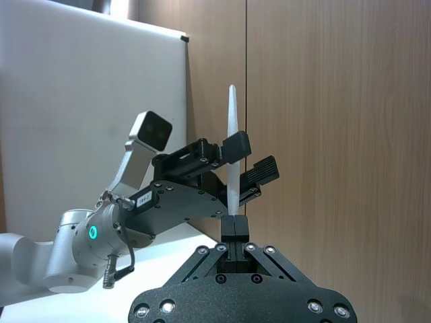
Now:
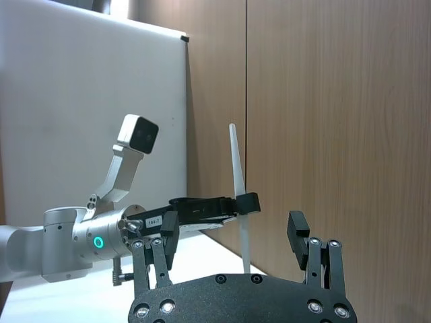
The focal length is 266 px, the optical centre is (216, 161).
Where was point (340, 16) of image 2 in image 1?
[339, 15]
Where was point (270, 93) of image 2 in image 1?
[270, 93]
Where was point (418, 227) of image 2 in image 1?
[418, 224]
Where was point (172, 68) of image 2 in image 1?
[172, 68]
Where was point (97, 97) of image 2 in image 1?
[98, 97]
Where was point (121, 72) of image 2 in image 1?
[121, 72]
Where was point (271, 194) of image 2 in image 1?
[271, 193]
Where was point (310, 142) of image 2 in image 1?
[310, 141]
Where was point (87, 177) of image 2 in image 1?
[88, 177]
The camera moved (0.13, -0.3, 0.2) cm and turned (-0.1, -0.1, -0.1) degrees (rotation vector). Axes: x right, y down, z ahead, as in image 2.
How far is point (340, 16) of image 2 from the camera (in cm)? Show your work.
Same point in image 1: (339, 15)
Lens distortion: small
Corrected for the turn = (339, 15) rotated by (0.1, 0.1, 0.1) degrees = (340, 14)
Parallax in y = 14 − 16 = -2 px, too small to triangulate
Estimated depth ≈ 41.9 cm
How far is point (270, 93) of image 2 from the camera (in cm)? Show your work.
Same point in image 1: (270, 93)
Lens distortion: small
Corrected for the turn = (270, 93) rotated by (0.1, 0.1, 0.1) degrees = (271, 93)
Parallax in x = 271 − 270 = 1 px, too small to triangulate
Estimated depth ≈ 56.9 cm
